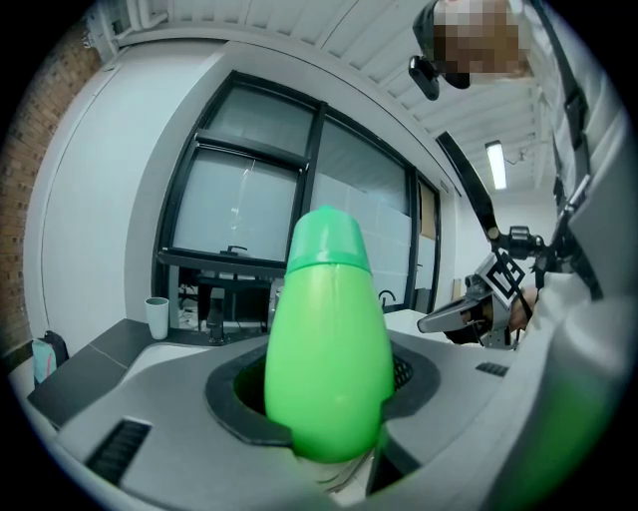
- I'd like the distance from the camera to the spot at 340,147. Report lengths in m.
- Looks like 1.317 meters.
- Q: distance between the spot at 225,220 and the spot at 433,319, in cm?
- roughly 110.7 centimeters
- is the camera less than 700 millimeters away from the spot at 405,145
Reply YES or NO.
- NO.
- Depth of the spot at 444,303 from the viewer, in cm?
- Around 205.7 centimeters.
